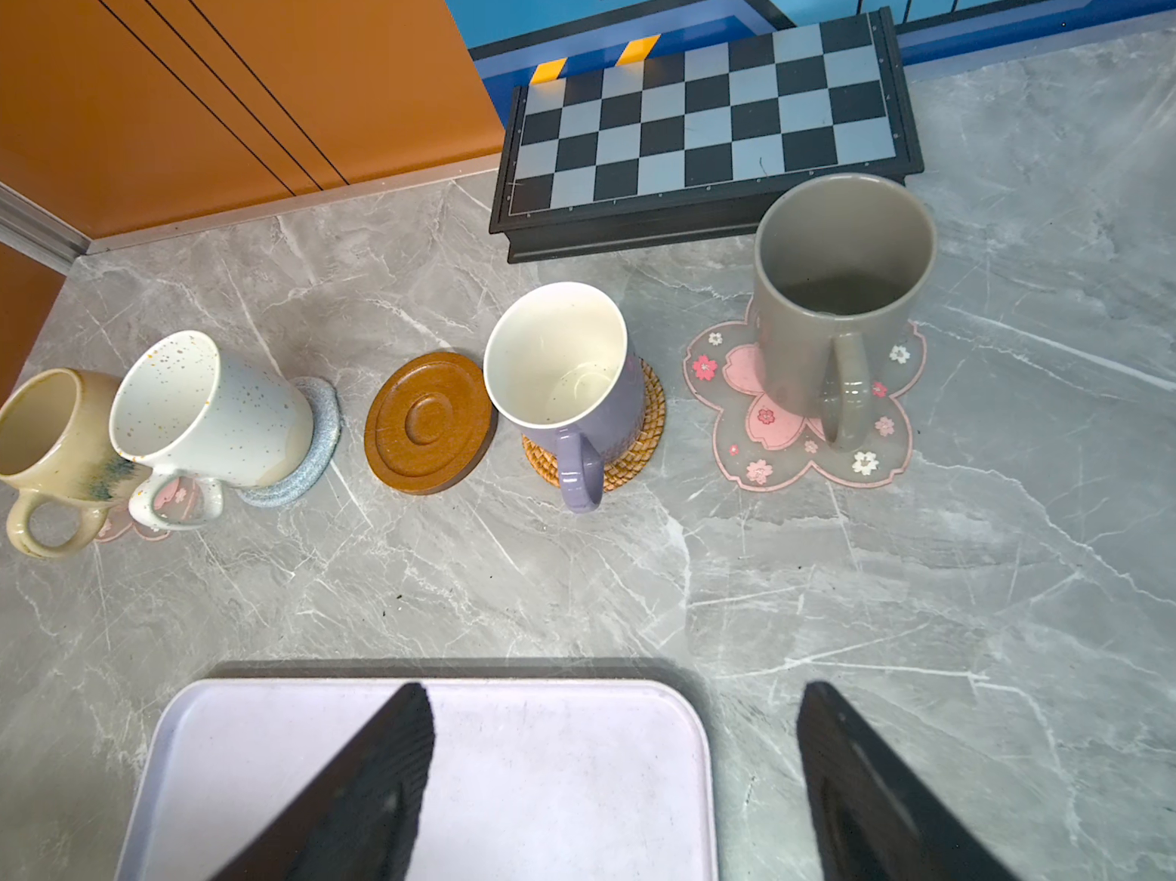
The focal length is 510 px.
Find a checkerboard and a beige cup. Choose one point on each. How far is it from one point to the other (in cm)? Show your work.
Checkerboard: at (723, 121), depth ≈ 39.3 cm
Beige cup: at (23, 452), depth ≈ 40.0 cm
Offset across the image ≈ 60.0 cm
Depth offset = 40.0 - 39.3 = 0.7 cm
Straight-line distance = √(offset across the image² + depth offset²) = √(60.0² + 0.7²) = 60.0 cm
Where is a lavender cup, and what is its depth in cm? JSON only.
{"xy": [563, 367], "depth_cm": 36.3}
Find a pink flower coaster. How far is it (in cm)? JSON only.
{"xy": [769, 442], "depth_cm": 33.1}
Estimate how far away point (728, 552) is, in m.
0.316
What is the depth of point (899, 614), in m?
0.282
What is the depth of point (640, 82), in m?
0.432
